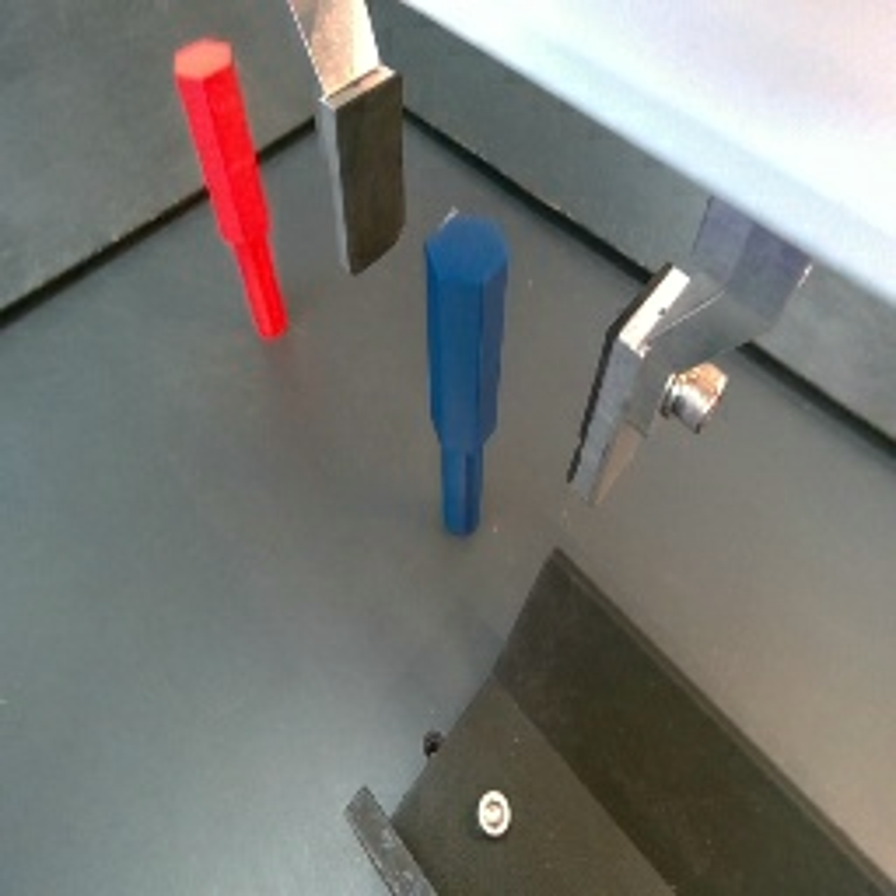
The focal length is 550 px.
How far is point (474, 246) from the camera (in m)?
0.146
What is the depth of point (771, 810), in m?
0.142
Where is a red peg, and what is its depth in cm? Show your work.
Pixel: (208, 78)
Endpoints: (212, 194), (260, 183)
Apparent size = √((260 - 212)² + (194 - 183)²) = 49 px
Actual size ≈ 1.9 cm
Depth = focal length · actual size / apparent size = 550 · 1.9 / 49 = 21.3 cm
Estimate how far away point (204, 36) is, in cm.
32.2
